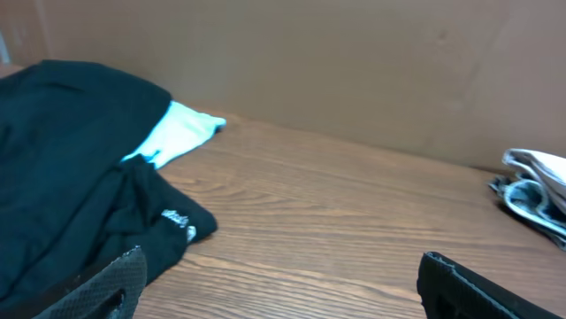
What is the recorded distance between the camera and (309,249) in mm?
331

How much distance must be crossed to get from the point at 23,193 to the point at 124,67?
368 millimetres

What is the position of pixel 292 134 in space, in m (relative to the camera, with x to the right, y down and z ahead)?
(0.016, -0.053, 0.590)

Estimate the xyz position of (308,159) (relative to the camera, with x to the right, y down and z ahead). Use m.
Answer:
(0.043, -0.002, 0.516)

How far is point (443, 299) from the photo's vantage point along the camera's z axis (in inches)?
3.22

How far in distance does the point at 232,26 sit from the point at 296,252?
405mm

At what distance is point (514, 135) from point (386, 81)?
33.6cm

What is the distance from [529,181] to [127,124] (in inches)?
27.05

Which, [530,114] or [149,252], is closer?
[149,252]

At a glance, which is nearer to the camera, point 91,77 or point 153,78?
point 91,77

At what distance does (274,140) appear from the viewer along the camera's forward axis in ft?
1.795

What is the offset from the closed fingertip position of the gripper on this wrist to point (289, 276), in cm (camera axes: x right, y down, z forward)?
(0.6, 8.4, 19.8)

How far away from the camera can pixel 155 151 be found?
1.330ft

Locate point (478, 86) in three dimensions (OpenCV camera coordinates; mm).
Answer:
(392, -148, 573)

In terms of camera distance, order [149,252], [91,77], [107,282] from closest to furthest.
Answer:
1. [107,282]
2. [149,252]
3. [91,77]

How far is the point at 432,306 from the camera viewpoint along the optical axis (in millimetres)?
87

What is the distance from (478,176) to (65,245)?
732 millimetres

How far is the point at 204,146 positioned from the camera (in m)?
0.467

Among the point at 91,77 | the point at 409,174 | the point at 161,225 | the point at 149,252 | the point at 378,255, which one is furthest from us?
the point at 409,174

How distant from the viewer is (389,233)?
39.0cm

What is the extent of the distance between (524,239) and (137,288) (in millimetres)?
576

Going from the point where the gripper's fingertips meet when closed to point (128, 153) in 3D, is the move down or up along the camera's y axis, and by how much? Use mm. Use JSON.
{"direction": "up", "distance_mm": 42}

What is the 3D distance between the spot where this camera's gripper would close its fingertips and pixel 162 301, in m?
0.196

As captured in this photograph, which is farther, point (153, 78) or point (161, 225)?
point (153, 78)

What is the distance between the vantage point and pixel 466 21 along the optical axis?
0.503 metres

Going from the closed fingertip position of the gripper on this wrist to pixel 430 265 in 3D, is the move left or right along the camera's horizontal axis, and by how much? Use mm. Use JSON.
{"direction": "right", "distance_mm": 46}

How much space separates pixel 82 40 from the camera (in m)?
0.529
